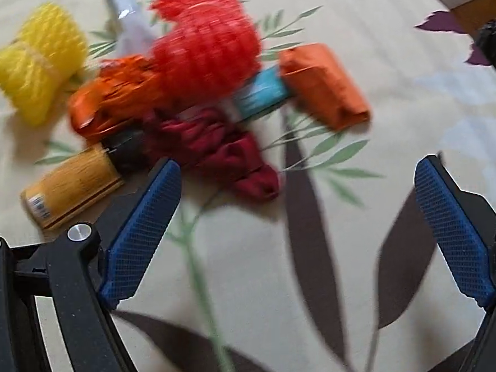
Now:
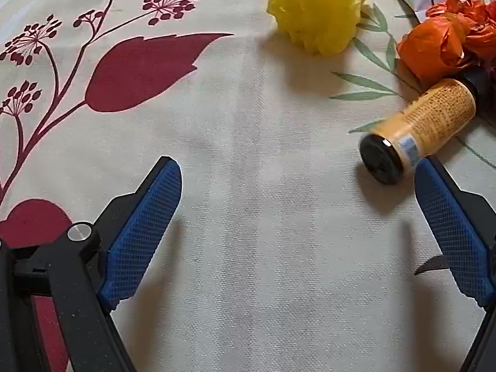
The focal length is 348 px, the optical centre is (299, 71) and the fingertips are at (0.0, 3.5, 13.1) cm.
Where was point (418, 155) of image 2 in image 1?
[47, 214]
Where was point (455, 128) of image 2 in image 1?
[89, 190]
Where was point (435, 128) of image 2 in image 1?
[60, 192]
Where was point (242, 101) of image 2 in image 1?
out of view
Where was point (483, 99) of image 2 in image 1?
[134, 157]
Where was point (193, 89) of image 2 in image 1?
out of view
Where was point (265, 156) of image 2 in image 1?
out of view
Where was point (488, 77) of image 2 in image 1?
[140, 134]
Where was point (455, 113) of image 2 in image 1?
[85, 177]
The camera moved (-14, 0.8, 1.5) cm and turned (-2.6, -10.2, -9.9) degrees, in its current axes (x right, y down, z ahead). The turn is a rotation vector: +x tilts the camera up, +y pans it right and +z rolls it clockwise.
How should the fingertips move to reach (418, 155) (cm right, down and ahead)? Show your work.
Match in image 1: (47, 214)
Lens distortion: too large to triangulate
Depth ≈ 11.8 cm
Right of the camera ≈ 4.3 cm
Down from the camera ≈ 3.1 cm
From the fingertips = (right, down, depth) - fingertips = (4.3, 3.1, 11.8) - (0.0, 3.5, 13.1) = (4.3, -0.4, -1.3) cm
Between the fingers? maybe
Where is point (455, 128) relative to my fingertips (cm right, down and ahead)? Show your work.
Match in image 1: (89, 190)
Lens distortion: too large to triangulate
Depth ≈ 12.9 cm
Right of the camera ≈ 6.3 cm
Down from the camera ≈ 2.3 cm
From the fingertips = (right, down, depth) - fingertips = (6.3, 2.3, 12.9) - (0.0, 3.5, 13.1) = (6.3, -1.2, -0.2) cm
Between the fingers? no
